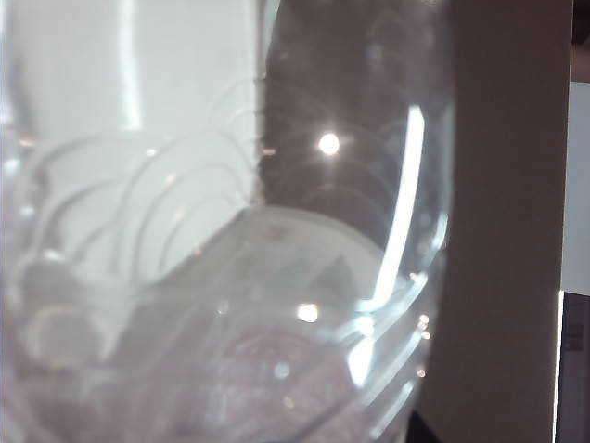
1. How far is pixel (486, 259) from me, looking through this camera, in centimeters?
Around 37.9 centimeters.
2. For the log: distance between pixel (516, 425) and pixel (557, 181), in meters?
Around 0.217 meters.
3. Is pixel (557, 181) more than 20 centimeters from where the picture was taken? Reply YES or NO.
YES.
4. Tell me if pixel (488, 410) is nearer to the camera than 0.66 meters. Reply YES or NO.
YES.
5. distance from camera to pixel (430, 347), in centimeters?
Around 36.7 centimeters.
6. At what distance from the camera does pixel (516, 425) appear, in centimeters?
Around 34.0 centimeters.
